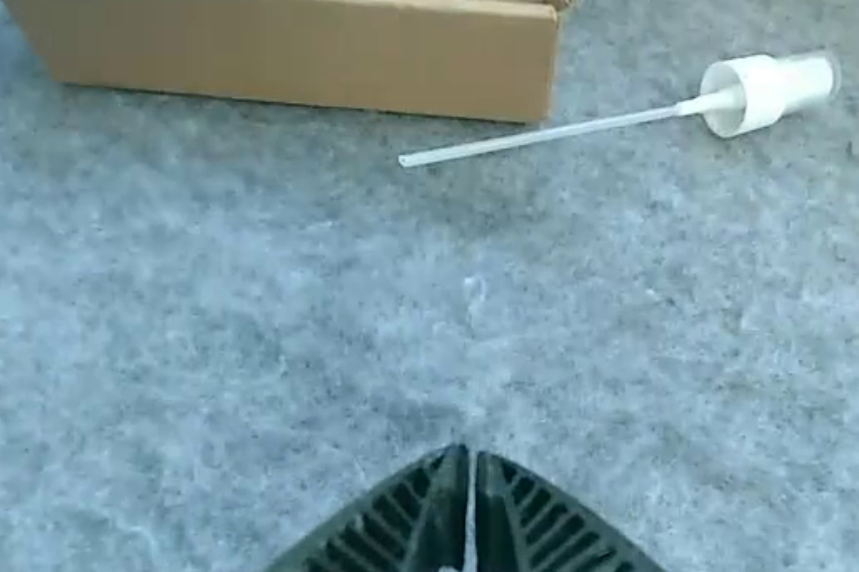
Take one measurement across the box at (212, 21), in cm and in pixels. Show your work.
True size ≈ 15.0 cm
Edge pixels: (19, 21), (559, 21)
Size in the image = 559 − 19 = 540 px
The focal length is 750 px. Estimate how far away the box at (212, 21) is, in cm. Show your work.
Distance = focal length × true size / size in the image = 750 × 15.0 / 540 = 20.8 cm
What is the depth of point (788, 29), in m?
0.272
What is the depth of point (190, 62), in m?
0.218
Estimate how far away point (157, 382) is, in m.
0.182
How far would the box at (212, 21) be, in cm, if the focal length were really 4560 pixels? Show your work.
Distance = focal length × true size / size in the image = 4560 × 15.0 / 540 = 126.7 cm
